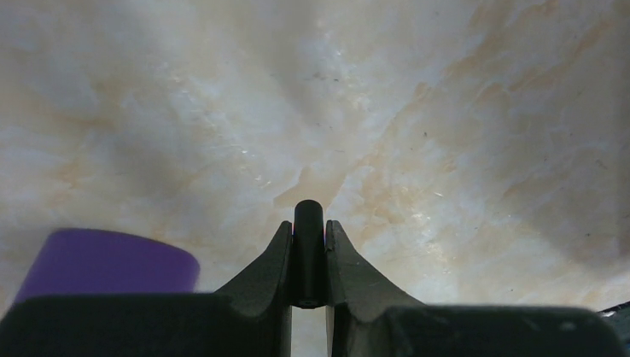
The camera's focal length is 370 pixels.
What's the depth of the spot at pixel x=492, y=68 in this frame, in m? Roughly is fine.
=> about 0.18 m
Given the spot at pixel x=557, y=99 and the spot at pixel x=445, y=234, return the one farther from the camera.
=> the spot at pixel x=445, y=234
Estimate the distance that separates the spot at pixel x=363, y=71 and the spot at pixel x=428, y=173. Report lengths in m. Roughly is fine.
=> about 0.07 m
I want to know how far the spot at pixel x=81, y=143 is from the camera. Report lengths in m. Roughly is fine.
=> about 0.18 m
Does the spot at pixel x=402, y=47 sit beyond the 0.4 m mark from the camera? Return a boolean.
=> false
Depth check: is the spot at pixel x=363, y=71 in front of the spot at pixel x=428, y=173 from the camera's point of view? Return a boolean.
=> true
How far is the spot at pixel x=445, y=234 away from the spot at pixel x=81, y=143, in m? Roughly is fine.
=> about 0.21 m
